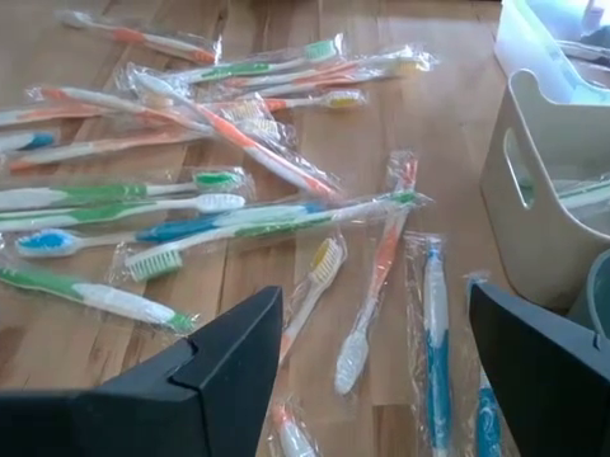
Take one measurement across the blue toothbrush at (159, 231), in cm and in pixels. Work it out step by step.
Actual span ≈ 15.9 cm
Endpoints: (15, 246), (286, 218)
Span in the image = sqrt((286 - 15)^2 + (246 - 218)^2) = 272 px
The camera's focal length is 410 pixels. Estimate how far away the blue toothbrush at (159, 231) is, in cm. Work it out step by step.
Depth = focal length * actual span / span in the image = 410 * 15.9 / 272 = 24.0 cm
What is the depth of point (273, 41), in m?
0.416
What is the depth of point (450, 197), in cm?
30.0
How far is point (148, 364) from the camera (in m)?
0.064
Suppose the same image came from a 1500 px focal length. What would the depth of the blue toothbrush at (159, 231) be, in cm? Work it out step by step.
Depth = focal length * actual span / span in the image = 1500 * 15.9 / 272 = 87.7 cm
